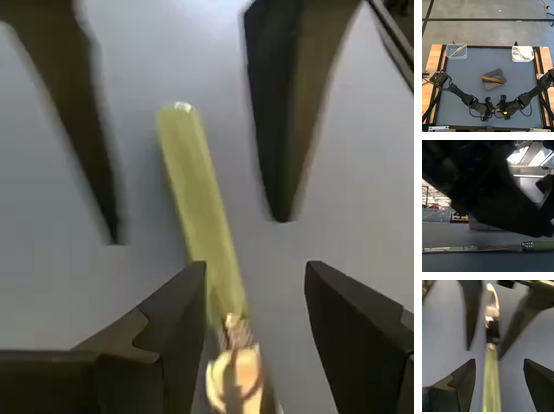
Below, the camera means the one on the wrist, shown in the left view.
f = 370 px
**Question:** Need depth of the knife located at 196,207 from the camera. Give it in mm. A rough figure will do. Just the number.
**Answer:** 134

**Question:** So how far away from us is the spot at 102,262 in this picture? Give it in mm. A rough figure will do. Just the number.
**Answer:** 125

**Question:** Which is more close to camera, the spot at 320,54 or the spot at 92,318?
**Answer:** spot at 320,54

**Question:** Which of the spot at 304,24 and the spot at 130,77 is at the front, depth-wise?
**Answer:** spot at 304,24

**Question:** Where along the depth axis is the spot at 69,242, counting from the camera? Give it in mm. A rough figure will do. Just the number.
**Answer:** 128

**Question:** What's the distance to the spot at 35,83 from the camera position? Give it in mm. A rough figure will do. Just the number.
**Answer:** 174

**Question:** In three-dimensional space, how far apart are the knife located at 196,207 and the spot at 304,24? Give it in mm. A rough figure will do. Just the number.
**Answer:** 69

